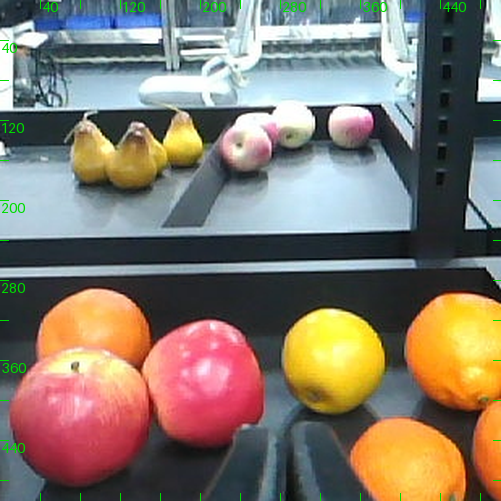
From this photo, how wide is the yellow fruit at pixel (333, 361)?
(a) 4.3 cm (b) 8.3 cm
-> b
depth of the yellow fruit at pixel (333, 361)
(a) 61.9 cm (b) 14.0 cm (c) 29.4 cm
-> a
